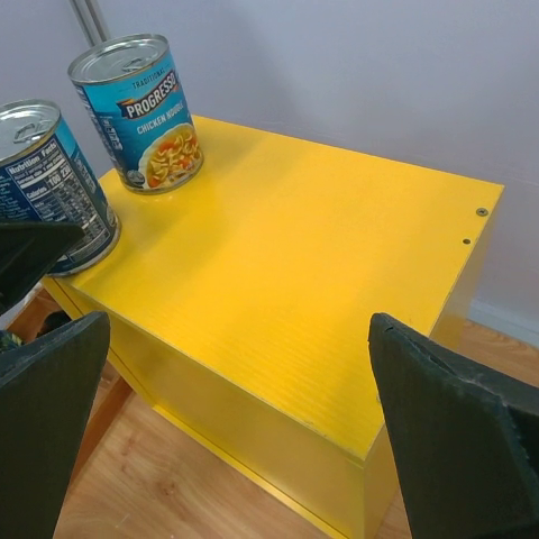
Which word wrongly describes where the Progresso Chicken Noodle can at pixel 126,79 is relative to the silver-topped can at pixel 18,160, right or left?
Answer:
left
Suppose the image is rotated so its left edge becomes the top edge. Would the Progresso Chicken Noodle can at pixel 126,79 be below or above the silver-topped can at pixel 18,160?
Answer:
below
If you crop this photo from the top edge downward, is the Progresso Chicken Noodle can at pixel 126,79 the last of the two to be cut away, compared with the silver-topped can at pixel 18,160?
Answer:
no
